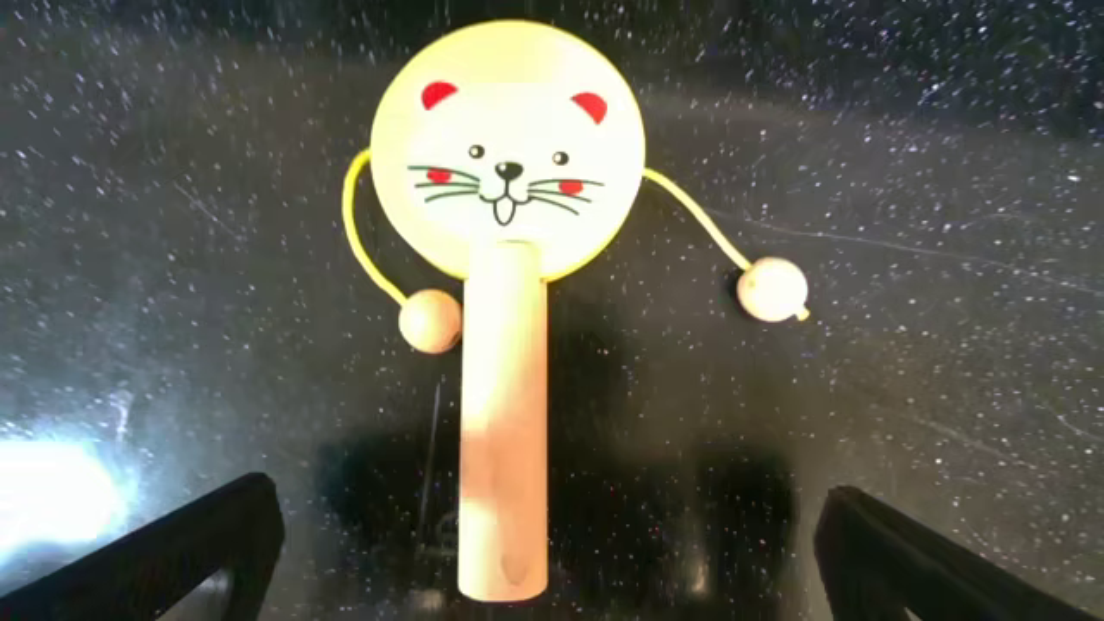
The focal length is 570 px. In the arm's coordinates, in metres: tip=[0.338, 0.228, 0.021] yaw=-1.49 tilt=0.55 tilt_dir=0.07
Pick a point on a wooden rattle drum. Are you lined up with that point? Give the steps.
Wooden rattle drum: pixel (509, 156)
Where the gripper would land: (551, 515)
Error right in the image ≈ -0.009 m
Error up in the image ≈ 0.063 m
Image right, in the arm's axes = (cos(yaw), sin(yaw)) = (cos(-1.49), sin(-1.49)) = (0.081, -0.997)
Image up, in the arm's axes = (-sin(yaw), cos(yaw)) = (0.997, 0.081)
Move = error right × image right + error up × image up = -0.009 × (0.081, -0.997) + 0.063 × (0.997, 0.081) = (0.062, 0.014) m
New position = tip + move = (0.338, 0.228) + (0.062, 0.014) = (0.400, 0.242) m
Distance to move = √(0.062² + 0.014²) = 0.064 m
Lined up (within 0.02 m)? 0.064 ≥ 0.02, so no
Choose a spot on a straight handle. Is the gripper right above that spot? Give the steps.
Straight handle: pixel (502, 430)
Where the gripper would land: (551, 515)
Error right in the image ≈ -0.009 m
Error up in the image ≈ 0.016 m
Image right, in the arm's axes = (cos(yaw), sin(yaw)) = (cos(-1.49), sin(-1.49)) = (0.081, -0.997)
Image up, in the arm's axes = (-sin(yaw), cos(yaw)) = (0.997, 0.081)
Move = error right × image right + error up × image up = -0.009 × (0.081, -0.997) + 0.016 × (0.997, 0.081) = (0.015, 0.010) m
New position = tip + move = (0.338, 0.228) + (0.015, 0.010) = (0.353, 0.238) m
Distance to move = √(0.015² + 0.010²) = 0.018 m
Lined up (within 0.02 m)? 0.018 < 0.02, so yes
